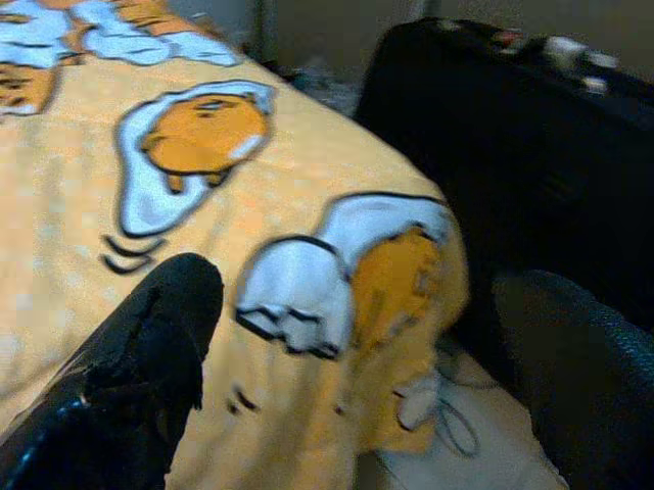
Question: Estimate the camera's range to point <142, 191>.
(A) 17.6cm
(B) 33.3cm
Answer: (B) 33.3cm

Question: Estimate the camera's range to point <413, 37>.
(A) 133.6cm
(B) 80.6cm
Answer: (B) 80.6cm

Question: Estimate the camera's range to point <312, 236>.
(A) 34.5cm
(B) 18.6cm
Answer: (A) 34.5cm

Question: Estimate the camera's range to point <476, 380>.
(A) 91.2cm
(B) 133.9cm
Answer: (A) 91.2cm

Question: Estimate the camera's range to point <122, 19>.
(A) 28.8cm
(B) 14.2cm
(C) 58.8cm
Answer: (C) 58.8cm

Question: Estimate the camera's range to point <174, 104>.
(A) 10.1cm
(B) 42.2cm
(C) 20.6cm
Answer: (B) 42.2cm

